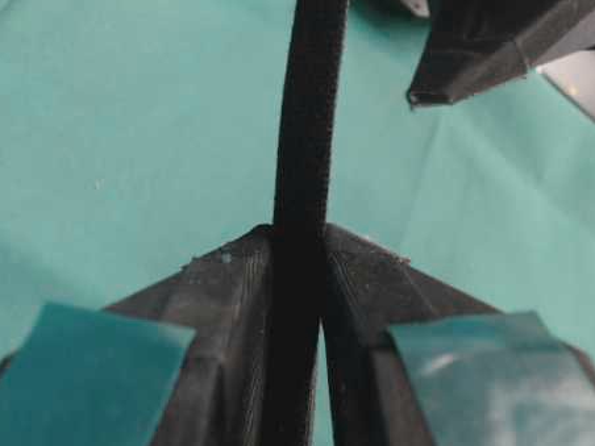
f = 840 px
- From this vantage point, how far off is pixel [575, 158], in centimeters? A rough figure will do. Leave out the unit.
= 64
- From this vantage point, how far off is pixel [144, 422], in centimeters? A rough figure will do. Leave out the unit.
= 7
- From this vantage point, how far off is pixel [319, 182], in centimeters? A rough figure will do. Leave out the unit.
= 15
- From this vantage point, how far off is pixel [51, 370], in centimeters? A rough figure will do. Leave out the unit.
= 8
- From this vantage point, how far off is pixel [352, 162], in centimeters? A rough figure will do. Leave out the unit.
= 49
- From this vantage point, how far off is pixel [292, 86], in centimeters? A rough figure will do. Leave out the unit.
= 14
